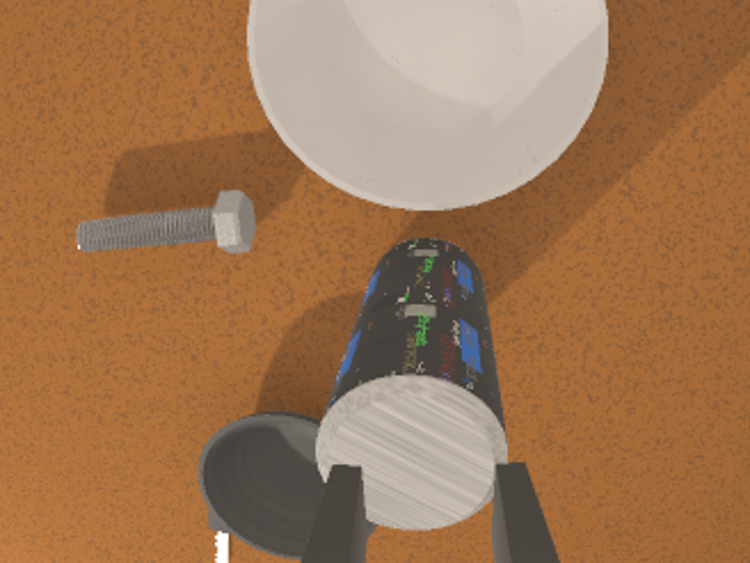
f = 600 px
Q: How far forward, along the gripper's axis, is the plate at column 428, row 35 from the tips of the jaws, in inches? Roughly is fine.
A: About 6 in.
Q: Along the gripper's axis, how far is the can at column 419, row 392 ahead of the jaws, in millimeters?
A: About 32 mm.
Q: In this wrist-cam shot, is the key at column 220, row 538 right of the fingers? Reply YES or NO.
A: NO.
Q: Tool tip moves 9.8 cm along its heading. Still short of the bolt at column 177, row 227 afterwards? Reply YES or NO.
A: YES.
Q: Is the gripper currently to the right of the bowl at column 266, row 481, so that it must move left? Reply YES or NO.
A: YES.
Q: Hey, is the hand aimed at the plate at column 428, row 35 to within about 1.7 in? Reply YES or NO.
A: NO.
